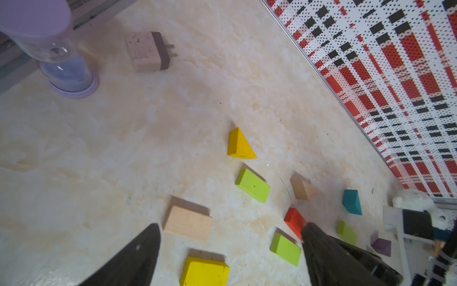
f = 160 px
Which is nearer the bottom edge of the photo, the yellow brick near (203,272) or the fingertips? The yellow brick near (203,272) is nearer the bottom of the photo than the fingertips.
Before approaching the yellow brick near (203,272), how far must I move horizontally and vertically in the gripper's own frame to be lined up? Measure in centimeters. Move the gripper 3.5 cm left and 14.8 cm down.
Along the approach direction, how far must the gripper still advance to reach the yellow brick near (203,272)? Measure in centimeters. Approximately 5.2 cm.
